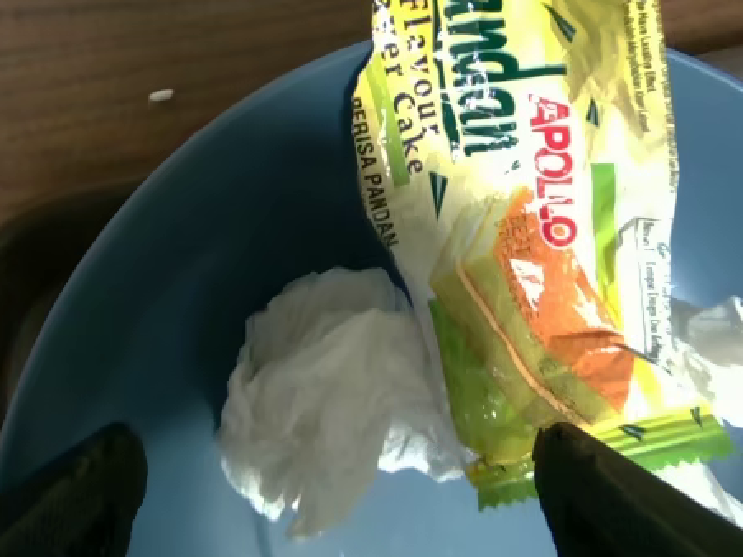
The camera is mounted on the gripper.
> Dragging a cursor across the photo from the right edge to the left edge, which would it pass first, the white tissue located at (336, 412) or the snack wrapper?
the snack wrapper
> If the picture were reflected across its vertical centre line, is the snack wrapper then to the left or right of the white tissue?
left
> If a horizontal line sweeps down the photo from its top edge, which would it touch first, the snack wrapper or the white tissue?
the snack wrapper
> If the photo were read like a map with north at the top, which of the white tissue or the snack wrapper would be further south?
the white tissue
